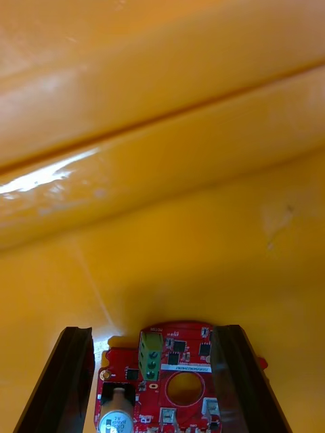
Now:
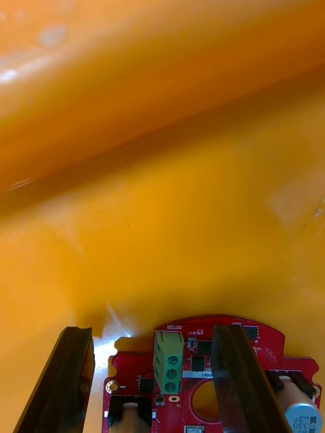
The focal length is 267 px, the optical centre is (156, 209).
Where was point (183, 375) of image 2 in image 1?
[161, 368]
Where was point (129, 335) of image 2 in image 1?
[120, 335]
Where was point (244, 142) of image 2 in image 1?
[215, 190]
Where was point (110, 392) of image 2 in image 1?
[102, 379]
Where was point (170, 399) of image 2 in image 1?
[151, 386]
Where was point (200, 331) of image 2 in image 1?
[176, 333]
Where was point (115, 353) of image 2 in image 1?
[108, 348]
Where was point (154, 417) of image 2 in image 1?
[136, 400]
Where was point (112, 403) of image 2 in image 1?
[104, 388]
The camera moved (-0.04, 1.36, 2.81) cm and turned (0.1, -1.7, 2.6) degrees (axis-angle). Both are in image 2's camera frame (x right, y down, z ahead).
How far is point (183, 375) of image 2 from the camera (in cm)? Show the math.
Same point in image 1: (161, 368)
Lens distortion: small
Without the rotation = (161, 368) rotated by (-0.1, 1.7, -2.6) degrees = (176, 368)
Parallax in x = 176 - 183 = -7 px, too small to triangulate
Depth by eye ≈ 10.7 cm
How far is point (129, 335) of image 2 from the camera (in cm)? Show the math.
Same point in image 1: (120, 335)
Lens distortion: small
Without the rotation = (120, 335) rotated by (-0.1, 1.7, -2.6) degrees = (134, 336)
Parallax in x = 134 - 129 = 5 px, too small to triangulate
Depth by eye ≈ 10.9 cm
